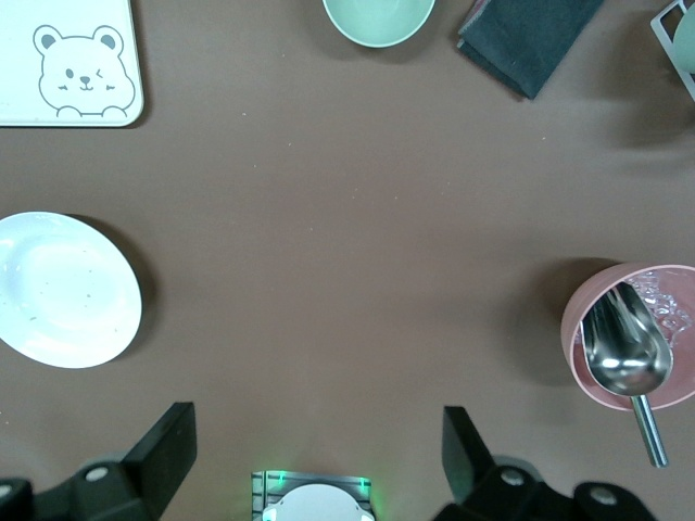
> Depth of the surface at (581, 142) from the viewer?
52.0 centimeters.
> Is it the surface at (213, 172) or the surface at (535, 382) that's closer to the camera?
The surface at (213, 172).
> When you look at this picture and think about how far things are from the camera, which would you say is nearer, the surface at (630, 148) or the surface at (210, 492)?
The surface at (630, 148).
